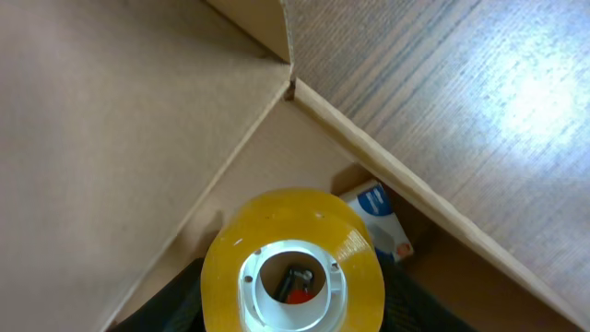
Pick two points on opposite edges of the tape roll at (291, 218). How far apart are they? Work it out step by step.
Real size ≈ 4.4 cm
Edge pixels: (204, 260), (376, 259)
Apparent size = sqrt((376 - 204)^2 + (260 - 259)^2) = 172 px
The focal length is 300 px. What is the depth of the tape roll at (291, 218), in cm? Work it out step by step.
Distance = focal length * real size / apparent size = 300 * 4.4 / 172 = 7.7 cm
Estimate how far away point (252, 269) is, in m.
0.080
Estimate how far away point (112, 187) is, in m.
0.083
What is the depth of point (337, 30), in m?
0.169
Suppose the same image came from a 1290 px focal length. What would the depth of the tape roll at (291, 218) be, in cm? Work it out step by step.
Distance = focal length * real size / apparent size = 1290 * 4.4 / 172 = 33.0 cm
